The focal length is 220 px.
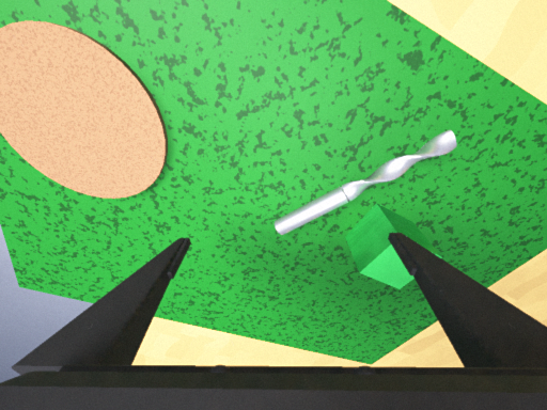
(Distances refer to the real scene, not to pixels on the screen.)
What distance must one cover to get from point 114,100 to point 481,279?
12.66 inches

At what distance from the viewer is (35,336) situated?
5.178ft

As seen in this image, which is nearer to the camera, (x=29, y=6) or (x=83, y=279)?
(x=29, y=6)

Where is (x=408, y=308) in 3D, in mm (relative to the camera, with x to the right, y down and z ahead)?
(142, 109, 236)

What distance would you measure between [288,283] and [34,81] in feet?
0.727

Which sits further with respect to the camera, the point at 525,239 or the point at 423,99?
the point at 525,239

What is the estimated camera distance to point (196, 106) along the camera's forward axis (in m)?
0.129

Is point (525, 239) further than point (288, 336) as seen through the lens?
No

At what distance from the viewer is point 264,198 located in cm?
16.2

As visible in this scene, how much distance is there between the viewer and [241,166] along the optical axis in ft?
0.489

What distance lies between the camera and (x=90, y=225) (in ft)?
0.582

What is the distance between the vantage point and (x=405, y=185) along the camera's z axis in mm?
156

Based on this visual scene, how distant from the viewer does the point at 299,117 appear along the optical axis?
0.132m

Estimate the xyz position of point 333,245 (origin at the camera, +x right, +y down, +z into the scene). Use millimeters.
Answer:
(50, 34, 187)

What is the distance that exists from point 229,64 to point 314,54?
0.146ft

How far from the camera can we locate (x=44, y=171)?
147 mm

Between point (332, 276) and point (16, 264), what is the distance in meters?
0.287
